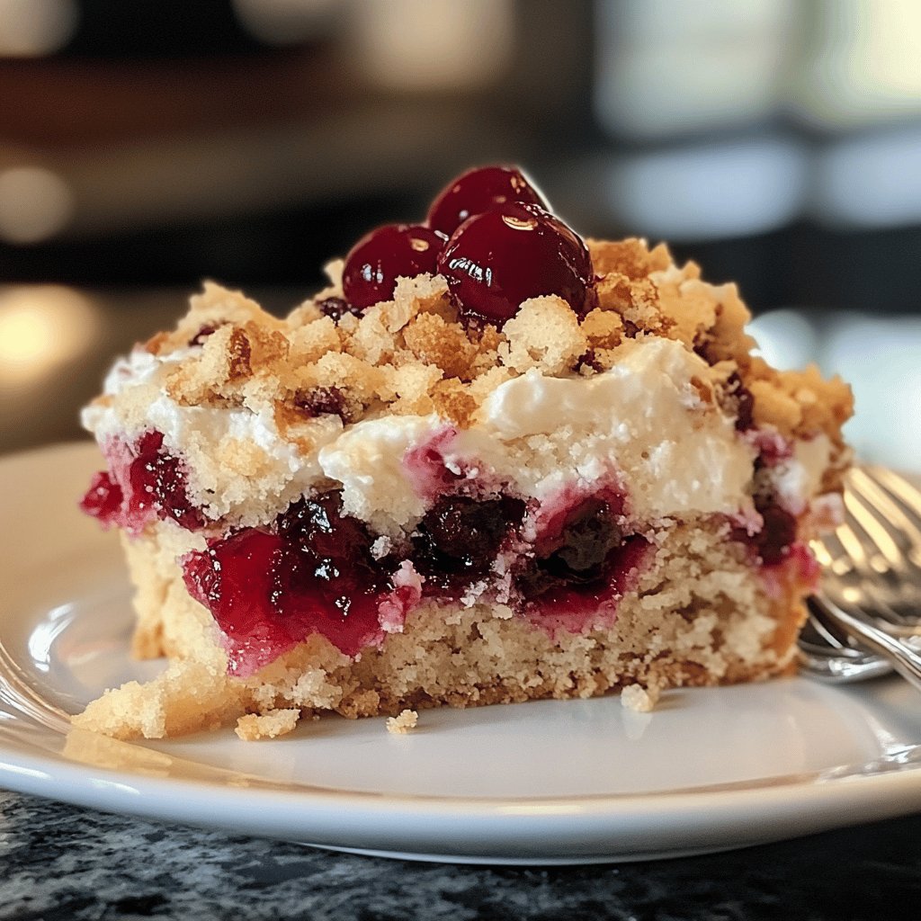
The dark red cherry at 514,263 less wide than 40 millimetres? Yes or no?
yes

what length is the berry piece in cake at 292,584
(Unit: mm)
22 millimetres or so.

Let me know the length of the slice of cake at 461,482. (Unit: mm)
Maybe 93 millimetres.

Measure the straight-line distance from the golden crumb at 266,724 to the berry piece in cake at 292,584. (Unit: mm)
Straight line: 17 millimetres.

